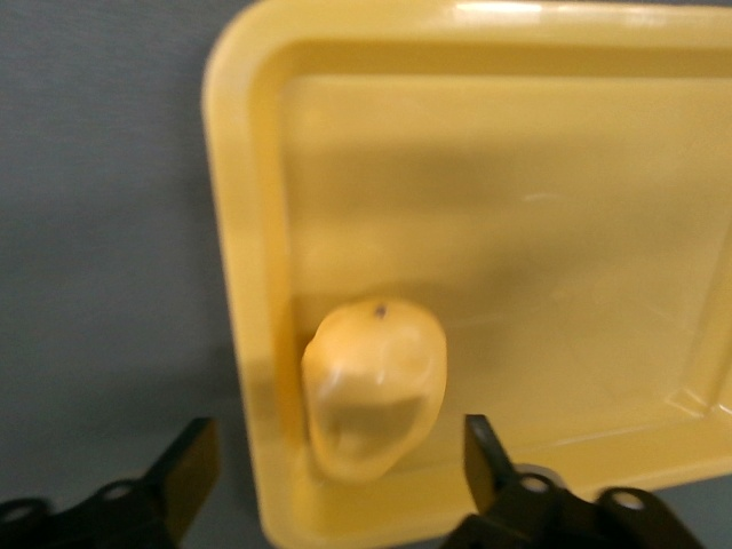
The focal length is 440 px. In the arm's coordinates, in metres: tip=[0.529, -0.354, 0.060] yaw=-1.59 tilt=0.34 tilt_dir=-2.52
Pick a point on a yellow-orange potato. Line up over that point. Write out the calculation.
Yellow-orange potato: at (372, 383)
Going straight down, the gripper lands at: (329, 393)
Offset right in the image ~ 0.019 m
Offset up in the image ~ 0.002 m
Image right, in the arm's axes = (cos(yaw), sin(yaw)) = (cos(-1.59), sin(-1.59)) = (-0.019, -1.000)
Image up, in the arm's axes = (-sin(yaw), cos(yaw)) = (1.000, -0.019)
Move = offset right * image right + offset up * image up = 0.019 * (-0.019, -1.000) + 0.002 * (1.000, -0.019) = (0.002, -0.019) m
Goal = tip + move = (0.529, -0.354) + (0.002, -0.019) = (0.531, -0.373) m
Length of the move = sqrt(0.002**2 + (-0.019)**2) = 0.019 m
Lined up before moving (within 0.02 m)? 0.019 < 0.02, so yes
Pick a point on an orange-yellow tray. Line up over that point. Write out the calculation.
Orange-yellow tray: at (549, 206)
Going straight down, the gripper lands at: (329, 393)
Offset right in the image ~ 0.116 m
Offset up in the image ~ 0.070 m
Image right, in the arm's axes = (cos(yaw), sin(yaw)) = (cos(-1.59), sin(-1.59)) = (-0.019, -1.000)
Image up, in the arm's axes = (-sin(yaw), cos(yaw)) = (1.000, -0.019)
Move = offset right * image right + offset up * image up = 0.116 * (-0.019, -1.000) + 0.070 * (1.000, -0.019) = (0.068, -0.117) m
Goal = tip + move = (0.529, -0.354) + (0.068, -0.117) = (0.597, -0.471) m
Length of the move = sqrt(0.068**2 + (-0.117)**2) = 0.135 m
Lined up before moving (within 0.02 m)? 0.135 >= 0.02, so no
